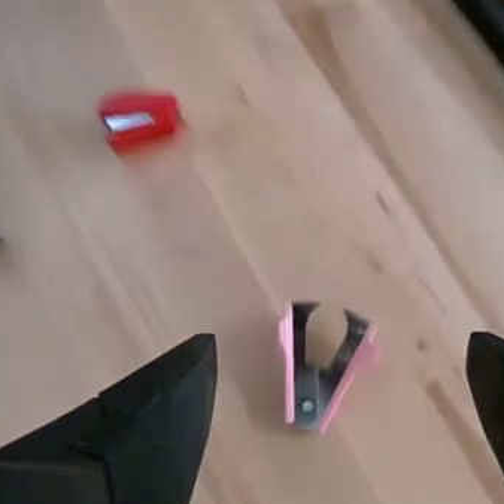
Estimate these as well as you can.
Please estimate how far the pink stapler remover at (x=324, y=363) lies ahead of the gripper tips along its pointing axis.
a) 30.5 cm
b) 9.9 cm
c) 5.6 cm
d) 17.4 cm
b) 9.9 cm
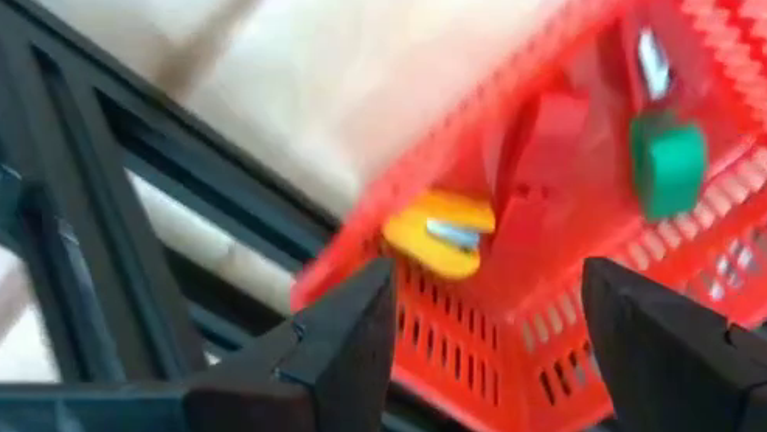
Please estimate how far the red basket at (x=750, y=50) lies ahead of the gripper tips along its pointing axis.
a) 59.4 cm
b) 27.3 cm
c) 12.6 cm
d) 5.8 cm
d) 5.8 cm
